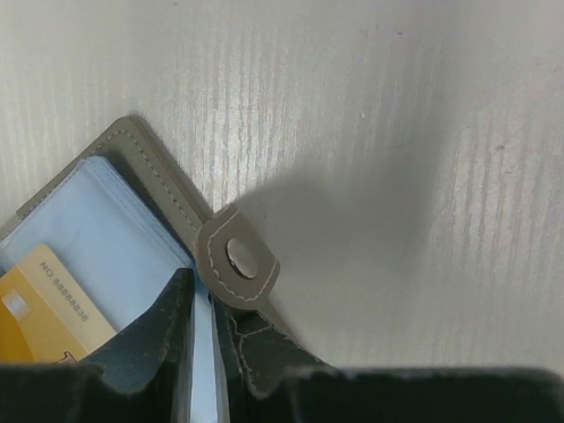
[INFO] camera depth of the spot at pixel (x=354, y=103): 13 cm
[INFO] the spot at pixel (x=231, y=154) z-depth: 14 cm
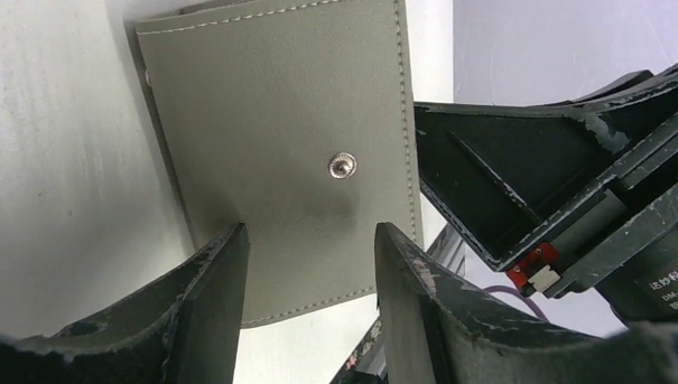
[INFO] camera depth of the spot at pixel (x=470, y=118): 19 cm
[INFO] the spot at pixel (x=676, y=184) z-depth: 16 cm
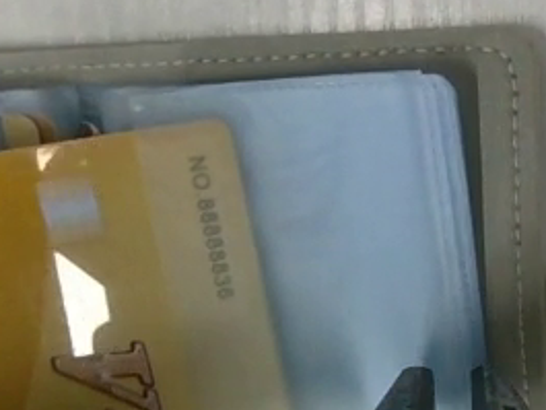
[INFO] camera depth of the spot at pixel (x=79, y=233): 16 cm
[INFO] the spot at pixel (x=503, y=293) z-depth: 15 cm
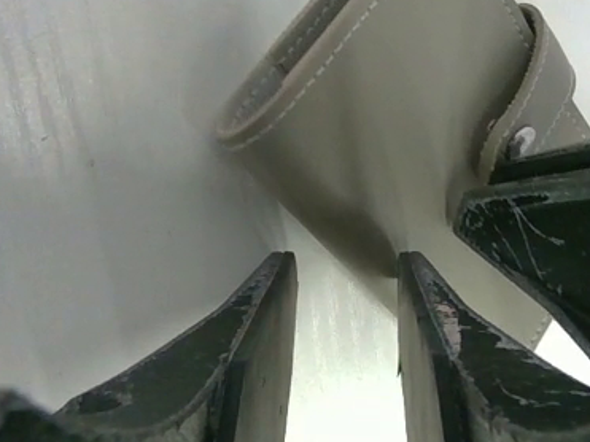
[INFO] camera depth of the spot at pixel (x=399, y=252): 15 cm
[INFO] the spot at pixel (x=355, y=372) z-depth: 17 cm
